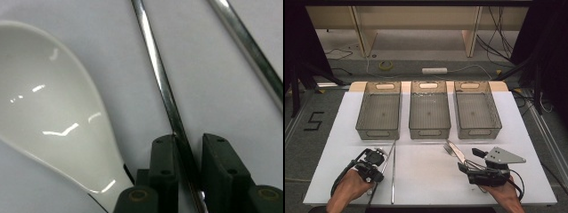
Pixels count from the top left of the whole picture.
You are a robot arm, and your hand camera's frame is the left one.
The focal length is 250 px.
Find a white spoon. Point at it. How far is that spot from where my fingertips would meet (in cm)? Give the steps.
Where the fingertips would meet: at (190, 152), depth ≈ 11.2 cm
White spoon: at (38, 114), depth ≈ 8.8 cm
Forward = object depth − fingertip depth = 8.8 − 11.2 = -2.4 cm
Right of the fingertips ≈ -5.6 cm
Down from the fingertips ≈ -1.5 cm
Distance = √(forward² + right² + down²) = √((-2.4)² + (-5.6)² + (-1.5)²) = 6.3 cm
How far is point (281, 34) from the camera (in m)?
0.104
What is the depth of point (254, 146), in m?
0.110
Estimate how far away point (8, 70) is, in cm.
8.4
